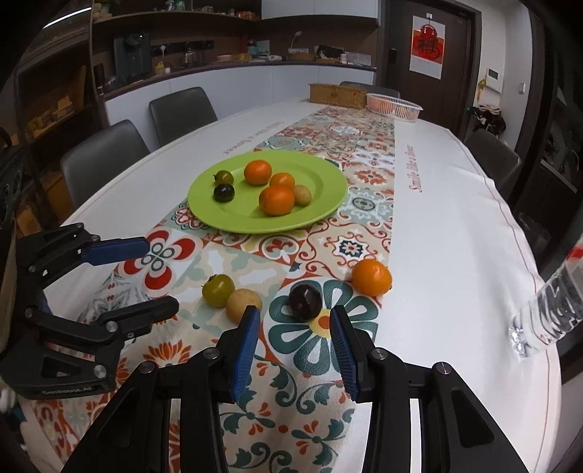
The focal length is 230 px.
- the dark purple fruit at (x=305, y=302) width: 2.6 centimetres
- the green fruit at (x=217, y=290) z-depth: 17.1 centimetres
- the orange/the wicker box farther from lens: The wicker box
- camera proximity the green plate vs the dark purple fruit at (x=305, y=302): The dark purple fruit
